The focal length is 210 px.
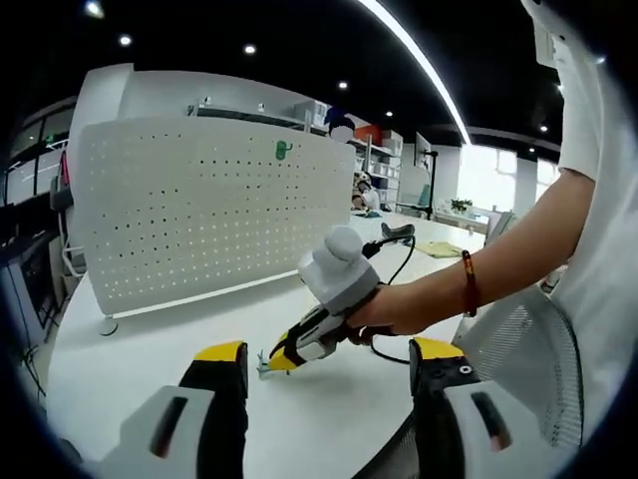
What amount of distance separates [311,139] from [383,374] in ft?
1.729

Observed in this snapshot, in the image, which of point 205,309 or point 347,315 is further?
point 205,309

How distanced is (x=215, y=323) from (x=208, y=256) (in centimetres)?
14.0

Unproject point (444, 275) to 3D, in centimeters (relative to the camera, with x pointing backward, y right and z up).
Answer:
(-19.2, 12.4, -3.3)

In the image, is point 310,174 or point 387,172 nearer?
point 310,174

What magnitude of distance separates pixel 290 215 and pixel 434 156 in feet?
6.849

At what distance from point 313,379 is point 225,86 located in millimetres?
3276

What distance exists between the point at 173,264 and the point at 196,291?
0.081 meters

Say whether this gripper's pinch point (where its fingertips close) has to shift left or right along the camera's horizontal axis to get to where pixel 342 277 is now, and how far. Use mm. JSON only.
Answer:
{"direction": "right", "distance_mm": 20}

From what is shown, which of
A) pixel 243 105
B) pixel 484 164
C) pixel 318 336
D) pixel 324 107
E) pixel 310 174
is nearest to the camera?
pixel 318 336

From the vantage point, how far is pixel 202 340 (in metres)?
0.279

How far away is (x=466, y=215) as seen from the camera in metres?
3.195

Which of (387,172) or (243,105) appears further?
(387,172)

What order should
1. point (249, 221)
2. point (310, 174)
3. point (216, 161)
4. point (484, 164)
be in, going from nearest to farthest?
point (216, 161) < point (249, 221) < point (310, 174) < point (484, 164)

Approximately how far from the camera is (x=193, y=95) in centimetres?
181.6

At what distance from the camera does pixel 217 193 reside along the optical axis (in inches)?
14.60

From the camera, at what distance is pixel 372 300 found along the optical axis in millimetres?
210

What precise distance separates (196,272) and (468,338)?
21.16 inches

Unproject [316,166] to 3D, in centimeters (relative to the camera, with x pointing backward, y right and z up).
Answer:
(-52.6, -2.1, 20.3)

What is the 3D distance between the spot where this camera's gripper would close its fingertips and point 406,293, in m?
0.116

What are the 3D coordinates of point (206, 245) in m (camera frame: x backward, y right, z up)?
(-0.381, -0.239, -0.004)

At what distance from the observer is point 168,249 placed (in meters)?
0.324

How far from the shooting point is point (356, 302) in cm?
20.6

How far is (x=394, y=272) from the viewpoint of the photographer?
62.4 cm

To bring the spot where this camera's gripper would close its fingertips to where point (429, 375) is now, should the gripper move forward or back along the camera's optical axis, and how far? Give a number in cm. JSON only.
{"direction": "back", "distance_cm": 5.5}

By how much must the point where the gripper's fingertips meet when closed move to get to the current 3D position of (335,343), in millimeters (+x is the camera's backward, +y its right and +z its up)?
(-102, 15, -66)

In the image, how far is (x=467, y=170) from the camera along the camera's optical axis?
415.7cm
